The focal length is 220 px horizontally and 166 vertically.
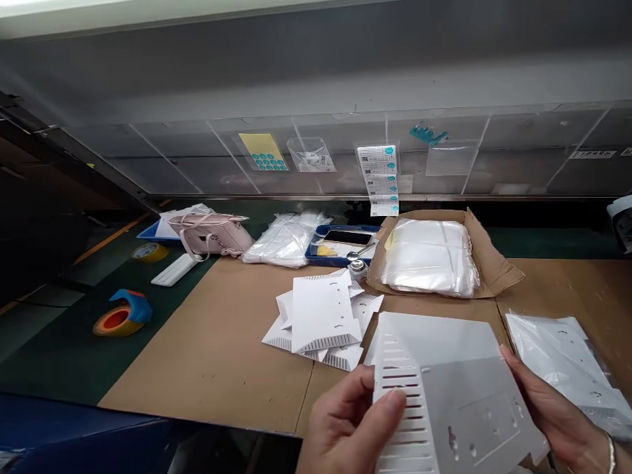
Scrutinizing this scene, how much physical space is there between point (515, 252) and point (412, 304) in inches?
16.97

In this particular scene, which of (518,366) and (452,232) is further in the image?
(452,232)

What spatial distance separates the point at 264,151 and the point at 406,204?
0.584m

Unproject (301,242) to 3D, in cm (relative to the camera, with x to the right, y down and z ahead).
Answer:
(-4.2, 2.5, 76.9)

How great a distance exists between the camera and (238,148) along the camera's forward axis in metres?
0.672

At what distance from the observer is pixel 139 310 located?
2.693 ft

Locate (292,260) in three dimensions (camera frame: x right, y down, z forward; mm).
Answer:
(-69, 99, 759)

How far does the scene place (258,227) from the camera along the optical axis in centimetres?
103.2

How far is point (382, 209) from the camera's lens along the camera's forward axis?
0.704 meters

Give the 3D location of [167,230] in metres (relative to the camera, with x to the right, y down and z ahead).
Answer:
(-0.572, -0.038, 1.070)

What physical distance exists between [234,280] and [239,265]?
7.9 cm

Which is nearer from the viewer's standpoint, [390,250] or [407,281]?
[407,281]

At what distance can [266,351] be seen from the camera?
2.024 feet

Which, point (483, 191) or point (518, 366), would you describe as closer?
point (518, 366)

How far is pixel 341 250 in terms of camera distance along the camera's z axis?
29.31 inches

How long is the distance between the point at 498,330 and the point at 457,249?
0.280 metres

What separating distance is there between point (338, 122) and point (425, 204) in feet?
1.901

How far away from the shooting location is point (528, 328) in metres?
0.411

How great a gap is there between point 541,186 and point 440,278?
0.443 meters

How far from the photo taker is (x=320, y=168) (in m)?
0.634

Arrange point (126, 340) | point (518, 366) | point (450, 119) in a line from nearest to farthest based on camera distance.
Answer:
point (518, 366) < point (450, 119) < point (126, 340)

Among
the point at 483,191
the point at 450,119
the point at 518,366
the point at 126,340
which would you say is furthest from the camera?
the point at 126,340

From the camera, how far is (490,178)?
0.513m
